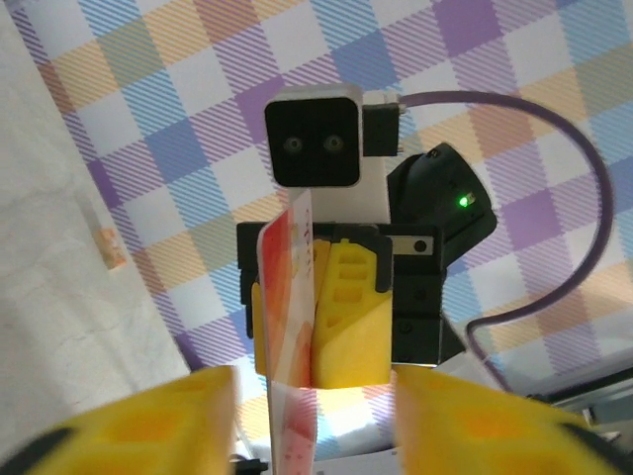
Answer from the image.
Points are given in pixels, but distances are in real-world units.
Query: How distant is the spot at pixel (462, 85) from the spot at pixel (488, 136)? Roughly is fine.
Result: Approx. 0.10 metres
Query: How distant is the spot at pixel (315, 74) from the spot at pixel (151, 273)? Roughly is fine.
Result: Approx. 0.46 metres
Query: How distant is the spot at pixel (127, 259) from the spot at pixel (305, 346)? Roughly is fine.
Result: Approx. 0.59 metres
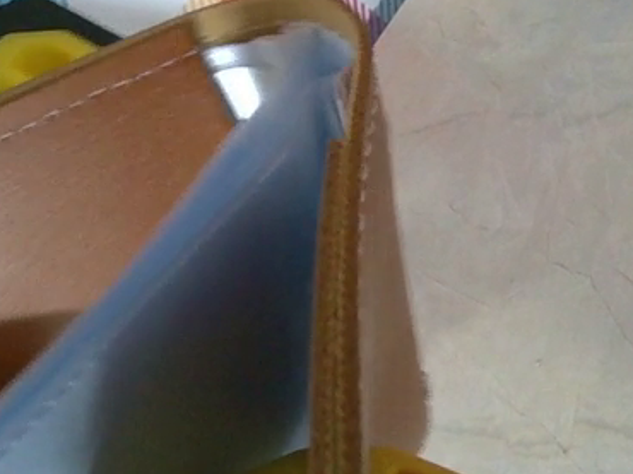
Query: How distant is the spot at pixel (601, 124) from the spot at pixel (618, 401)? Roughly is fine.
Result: Approx. 0.18 metres
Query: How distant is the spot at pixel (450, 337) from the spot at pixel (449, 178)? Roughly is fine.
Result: Approx. 0.13 metres
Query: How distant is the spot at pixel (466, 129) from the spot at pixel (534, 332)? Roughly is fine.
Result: Approx. 0.19 metres
